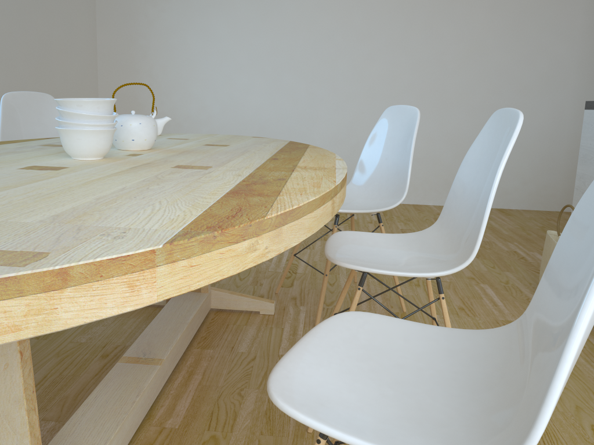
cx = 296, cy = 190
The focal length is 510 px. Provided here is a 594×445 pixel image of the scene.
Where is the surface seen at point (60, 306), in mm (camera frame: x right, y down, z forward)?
(-234, 115, 509)

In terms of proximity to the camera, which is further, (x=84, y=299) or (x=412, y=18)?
(x=412, y=18)

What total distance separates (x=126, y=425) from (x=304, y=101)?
3.72 m

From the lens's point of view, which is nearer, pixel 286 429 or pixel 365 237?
pixel 286 429

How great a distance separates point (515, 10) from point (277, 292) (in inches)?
137

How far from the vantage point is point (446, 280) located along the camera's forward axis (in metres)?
2.70

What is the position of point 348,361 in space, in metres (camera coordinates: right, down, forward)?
(0.09, 0.30, 0.89)

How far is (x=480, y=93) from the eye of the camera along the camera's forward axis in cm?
457

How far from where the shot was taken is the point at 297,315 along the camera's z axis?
7.17 ft

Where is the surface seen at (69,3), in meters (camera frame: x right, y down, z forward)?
(-1.88, -1.54, 4.23)

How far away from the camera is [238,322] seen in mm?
2096

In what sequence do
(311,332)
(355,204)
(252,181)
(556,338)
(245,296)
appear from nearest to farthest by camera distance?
1. (556,338)
2. (311,332)
3. (252,181)
4. (245,296)
5. (355,204)

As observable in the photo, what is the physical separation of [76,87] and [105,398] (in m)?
3.64

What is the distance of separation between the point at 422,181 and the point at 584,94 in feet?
5.18

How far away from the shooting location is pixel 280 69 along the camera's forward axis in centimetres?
467

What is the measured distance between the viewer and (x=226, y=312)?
2.19m

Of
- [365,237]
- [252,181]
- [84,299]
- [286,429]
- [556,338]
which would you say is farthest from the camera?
[365,237]

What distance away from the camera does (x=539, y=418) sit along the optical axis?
1.81ft

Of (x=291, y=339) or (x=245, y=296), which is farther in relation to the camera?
(x=245, y=296)

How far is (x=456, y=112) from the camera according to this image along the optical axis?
4.62 metres

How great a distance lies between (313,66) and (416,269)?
11.5ft

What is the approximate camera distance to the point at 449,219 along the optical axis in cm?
163

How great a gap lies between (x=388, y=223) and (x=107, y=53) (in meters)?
3.01
